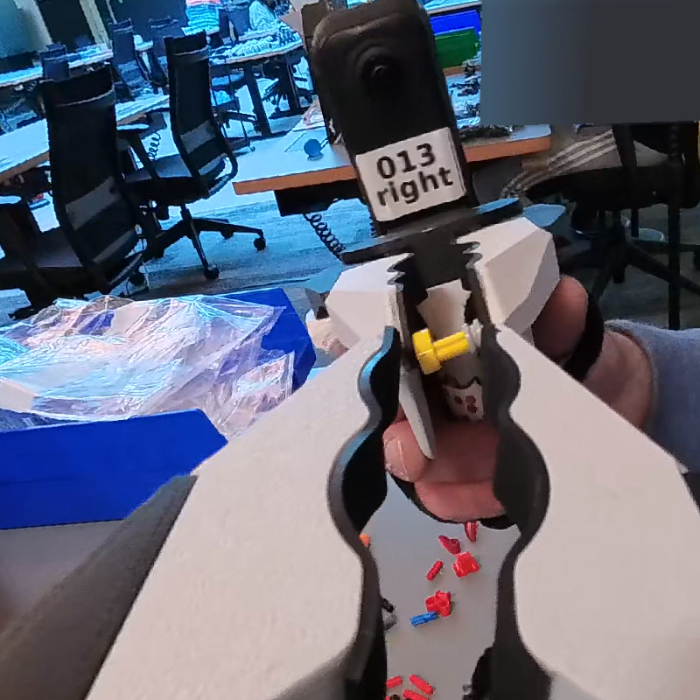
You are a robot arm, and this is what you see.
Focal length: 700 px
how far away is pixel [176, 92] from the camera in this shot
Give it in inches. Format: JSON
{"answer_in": 126.5}
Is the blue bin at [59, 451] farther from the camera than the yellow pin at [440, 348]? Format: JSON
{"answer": true}
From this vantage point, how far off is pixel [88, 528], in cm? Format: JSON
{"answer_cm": 58.8}
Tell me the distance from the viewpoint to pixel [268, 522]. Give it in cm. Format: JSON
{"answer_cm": 8.7}
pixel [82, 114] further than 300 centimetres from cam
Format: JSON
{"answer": false}
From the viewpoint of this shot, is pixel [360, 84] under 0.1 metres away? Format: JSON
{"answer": false}
